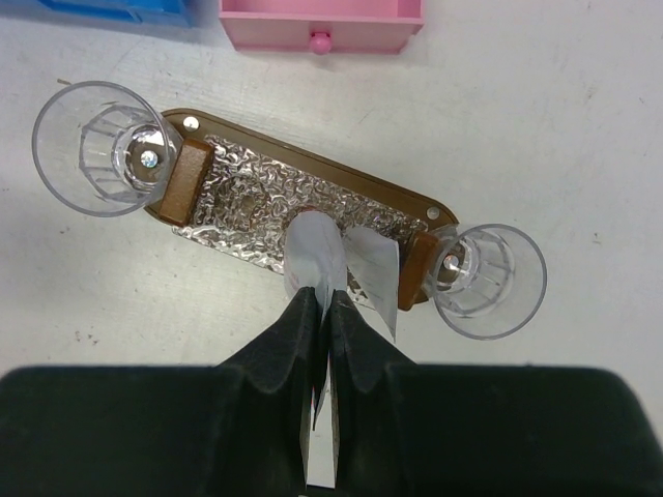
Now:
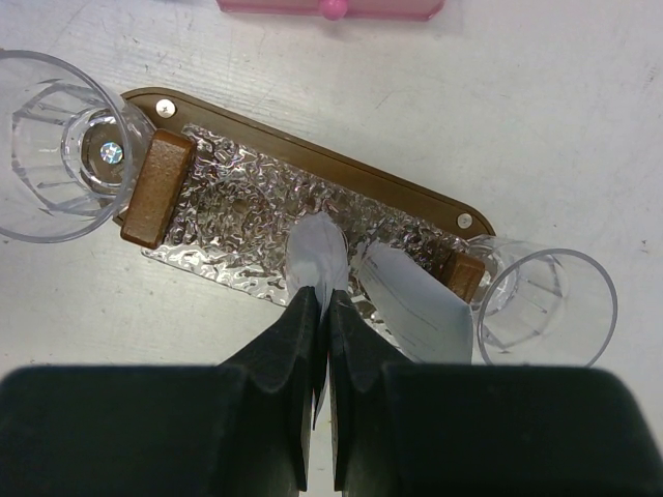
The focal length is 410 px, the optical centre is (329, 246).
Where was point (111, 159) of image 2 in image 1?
[148, 164]
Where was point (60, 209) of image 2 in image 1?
[111, 197]
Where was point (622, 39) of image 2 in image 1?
[561, 66]
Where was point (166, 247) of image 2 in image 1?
[190, 228]
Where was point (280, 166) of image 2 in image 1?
[277, 164]
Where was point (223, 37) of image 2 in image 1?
[236, 70]
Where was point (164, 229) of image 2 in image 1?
[189, 212]
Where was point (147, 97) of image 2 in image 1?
[177, 116]
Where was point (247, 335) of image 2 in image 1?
[253, 313]
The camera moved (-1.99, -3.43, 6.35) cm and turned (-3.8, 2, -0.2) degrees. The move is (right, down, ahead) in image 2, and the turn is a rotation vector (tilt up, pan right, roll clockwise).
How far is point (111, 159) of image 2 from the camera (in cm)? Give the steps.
Same point in image 1: (148, 164)
Lens distortion: small
Without the rotation = (148, 164) rotated by (3.8, -2, 0.2) degrees = (128, 133)
Shift in y = 133 - 159 = -26 px
Pixels from centre = 133 - 246 = -113 px
Depth = (focal length × move down - pixels from centre × move ahead) / shift = (410 × (-3.43) - (-113) × 6.35) / (-26) = (-1406.3 - (-717.55)) / (-26) = -688.75 / (-26) = 26.5 cm
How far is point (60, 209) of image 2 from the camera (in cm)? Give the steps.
Same point in image 1: (111, 197)
Lens distortion: small
Without the rotation = (111, 197) rotated by (3.8, -2, 0.2) degrees = (90, 167)
Shift in y = 167 - 209 = -42 px
Pixels from centre = 167 - 246 = -79 px
Depth = (focal length × move down - pixels from centre × move ahead) / shift = (410 × (-3.43) - (-79) × 6.35) / (-42) = (-1406.3 - (-501.65)) / (-42) = -904.65 / (-42) = 21.5 cm
